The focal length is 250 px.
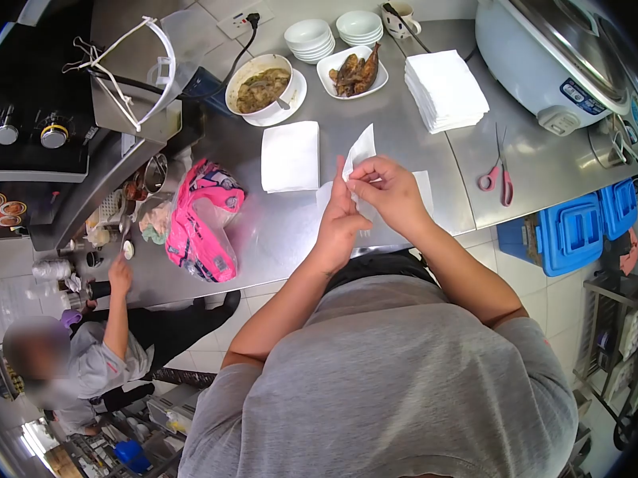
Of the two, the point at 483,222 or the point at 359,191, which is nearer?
the point at 359,191

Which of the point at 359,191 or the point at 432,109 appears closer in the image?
the point at 359,191

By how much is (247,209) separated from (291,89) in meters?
0.327

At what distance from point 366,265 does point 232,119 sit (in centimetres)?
56.3

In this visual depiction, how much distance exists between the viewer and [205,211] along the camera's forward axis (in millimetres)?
517

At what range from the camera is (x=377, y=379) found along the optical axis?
18.2cm

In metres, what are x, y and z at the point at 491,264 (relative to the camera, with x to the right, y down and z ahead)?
(1.049, 0.147, 1.214)

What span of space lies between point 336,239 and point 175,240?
0.471 meters

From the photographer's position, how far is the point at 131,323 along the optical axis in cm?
134.1

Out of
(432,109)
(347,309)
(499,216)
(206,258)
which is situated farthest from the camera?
(206,258)

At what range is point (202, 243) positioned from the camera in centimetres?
52.6

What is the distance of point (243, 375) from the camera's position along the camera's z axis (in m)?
0.262

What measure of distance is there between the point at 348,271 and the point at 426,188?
0.836 feet

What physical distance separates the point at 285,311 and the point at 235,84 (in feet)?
1.898

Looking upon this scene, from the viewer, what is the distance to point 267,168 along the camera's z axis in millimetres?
514

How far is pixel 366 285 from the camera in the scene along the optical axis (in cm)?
33.8

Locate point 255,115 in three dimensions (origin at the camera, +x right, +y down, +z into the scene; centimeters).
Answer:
(-15.8, -31.7, 55.4)

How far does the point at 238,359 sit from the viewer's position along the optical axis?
318mm

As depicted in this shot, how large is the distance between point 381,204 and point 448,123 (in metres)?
0.307

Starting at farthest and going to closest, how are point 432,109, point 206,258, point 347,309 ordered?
point 206,258 > point 432,109 > point 347,309

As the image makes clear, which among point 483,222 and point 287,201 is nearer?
point 483,222

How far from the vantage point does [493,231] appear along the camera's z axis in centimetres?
114.6

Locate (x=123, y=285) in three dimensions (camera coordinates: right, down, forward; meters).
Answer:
(-0.574, 0.134, 0.541)
